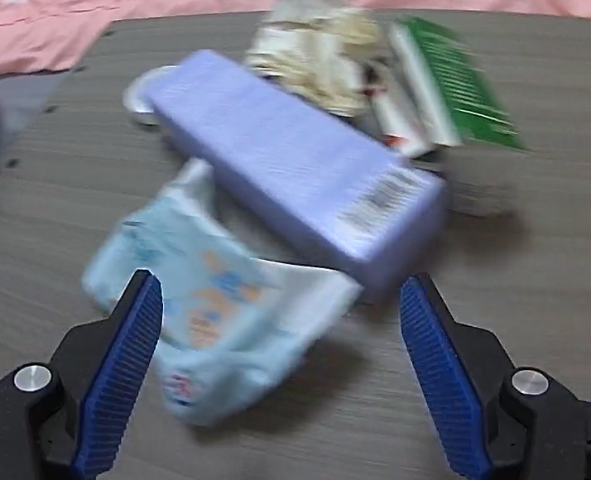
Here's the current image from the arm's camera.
Please report the distance between the lens and the purple box at (290, 162). 19.1 cm
The green-and-white box at (456, 88) is it farther from camera than point (17, 421)? Yes
How much is the distance from the green-and-white box at (456, 88) to the purple box at (290, 162)? 6.8 cm
the depth at the crumpled tissue at (324, 46)? 22.5 cm
please estimate depth for point (189, 127) 21.6 cm
